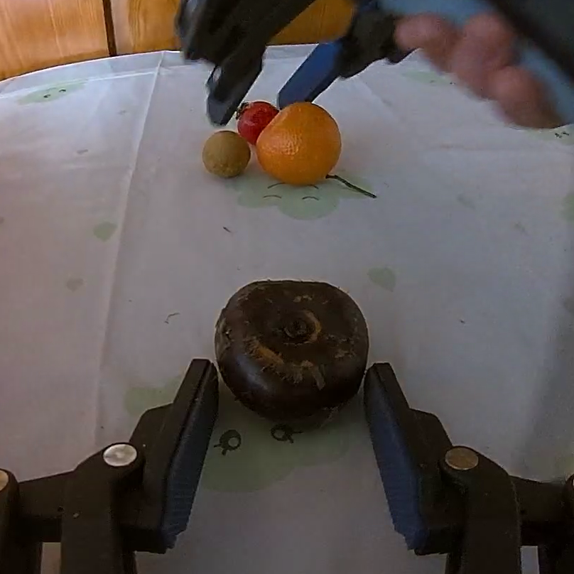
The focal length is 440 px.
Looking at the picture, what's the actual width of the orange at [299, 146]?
~4.0 cm
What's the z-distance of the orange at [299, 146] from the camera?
~19.1 cm
